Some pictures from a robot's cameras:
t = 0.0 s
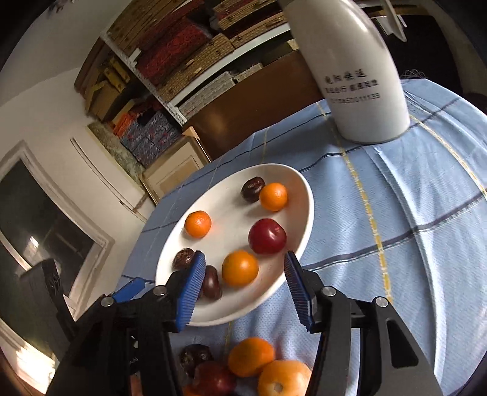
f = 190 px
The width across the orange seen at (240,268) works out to 3.7 cm.
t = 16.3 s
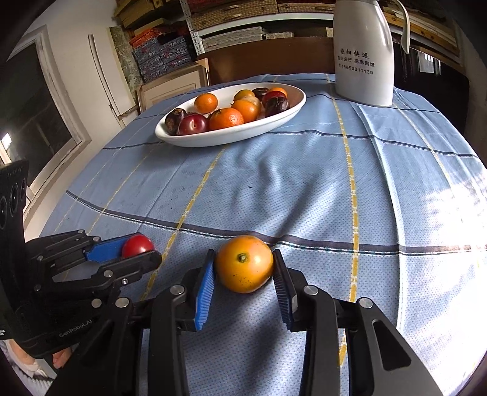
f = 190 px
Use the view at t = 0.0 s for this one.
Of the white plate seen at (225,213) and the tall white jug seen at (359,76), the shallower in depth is the tall white jug.
